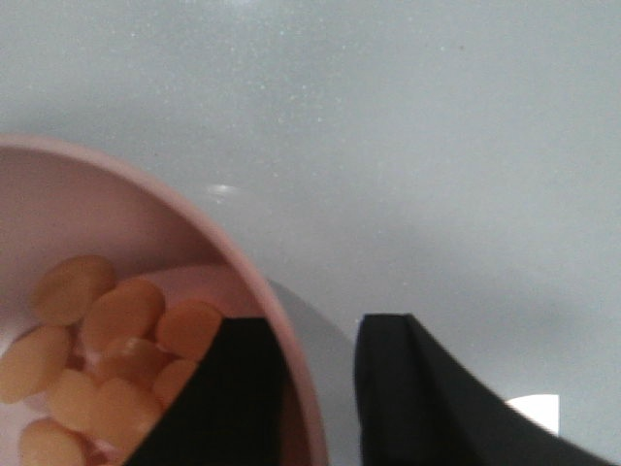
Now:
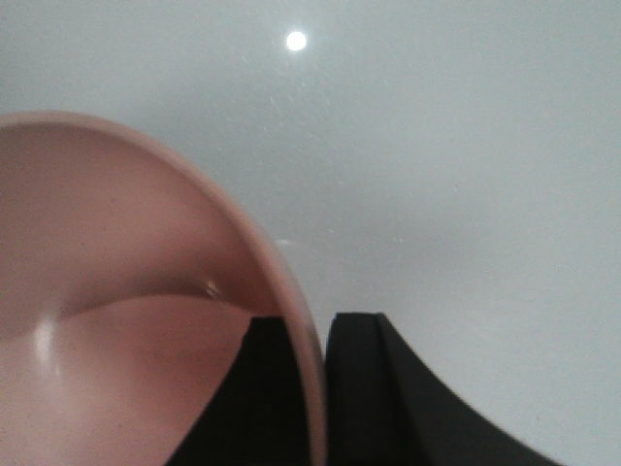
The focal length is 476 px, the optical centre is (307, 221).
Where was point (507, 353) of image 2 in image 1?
[587, 294]
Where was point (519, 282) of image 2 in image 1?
[582, 174]
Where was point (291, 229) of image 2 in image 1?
[196, 180]
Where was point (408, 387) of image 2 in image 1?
on the gripper
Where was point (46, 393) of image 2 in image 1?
out of view
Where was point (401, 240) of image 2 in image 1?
[373, 153]
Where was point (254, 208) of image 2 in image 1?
[130, 161]
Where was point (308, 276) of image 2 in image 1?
[239, 248]
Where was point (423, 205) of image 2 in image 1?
[396, 86]
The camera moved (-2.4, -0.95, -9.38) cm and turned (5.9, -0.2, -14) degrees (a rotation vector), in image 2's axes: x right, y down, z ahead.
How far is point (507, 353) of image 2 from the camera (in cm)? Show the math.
Match in image 1: (587, 294)
Lens distortion: small
With the camera's turn undone = (587, 294) rotated by (-5.9, 0.2, 14) degrees = (565, 413)
Parallax in y = 413 − 353 = 60 px
Pixels from centre = 413 − 221 = 192 px
Depth = (focal length × move down − pixels from centre × move ahead) / parallax = (476 × (-0.95) − 192 × (-9.38)) / 60 = (-452.2 − (-1800.96)) / 60 = 1348.76 / 60 = 22.5 cm
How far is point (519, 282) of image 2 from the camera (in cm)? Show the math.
Match in image 1: (582, 174)
Lens distortion: small
With the camera's turn undone = (582, 174) rotated by (-5.9, 0.2, 14) degrees = (582, 291)
Parallax in x = 582 − 519 = 63 px
Pixels from centre = 582 − 307 = 275 px
Depth = (focal length × move right − pixels from centre × move ahead) / parallax = (476 × (-2.4) − 275 × (-9.38)) / 63 = (-1142.4 − (-2579.5)) / 63 = 1437.1 / 63 = 22.8 cm
